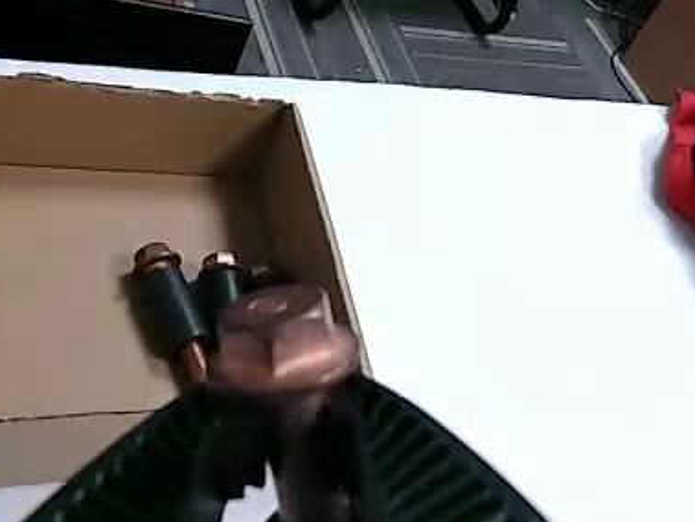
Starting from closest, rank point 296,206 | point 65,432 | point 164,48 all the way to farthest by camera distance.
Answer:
point 65,432, point 296,206, point 164,48

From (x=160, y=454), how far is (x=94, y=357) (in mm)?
230

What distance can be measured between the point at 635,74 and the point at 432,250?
1.837 m

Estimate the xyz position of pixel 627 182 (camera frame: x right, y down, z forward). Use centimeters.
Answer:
(17.3, -4.8, 51.6)

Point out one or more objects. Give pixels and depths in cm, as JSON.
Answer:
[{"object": "bolt", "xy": [278, 335], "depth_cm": 11.8}]

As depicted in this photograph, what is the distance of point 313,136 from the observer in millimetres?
453

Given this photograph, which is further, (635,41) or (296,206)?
(635,41)

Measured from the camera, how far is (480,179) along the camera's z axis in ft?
1.558

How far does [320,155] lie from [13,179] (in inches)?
6.18

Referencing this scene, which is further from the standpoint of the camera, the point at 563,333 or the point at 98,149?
the point at 563,333

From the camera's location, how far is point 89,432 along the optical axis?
26.9 centimetres

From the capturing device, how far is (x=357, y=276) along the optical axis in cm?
40.1

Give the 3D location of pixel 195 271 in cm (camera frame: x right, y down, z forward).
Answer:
(-6.8, 0.4, 36.8)

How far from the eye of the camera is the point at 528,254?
1.469 feet

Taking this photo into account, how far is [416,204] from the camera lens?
44.5 cm

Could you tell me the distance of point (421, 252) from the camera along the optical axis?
42.4cm

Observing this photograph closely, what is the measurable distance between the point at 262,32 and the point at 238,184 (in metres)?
1.338

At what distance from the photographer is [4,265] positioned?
33.9 cm
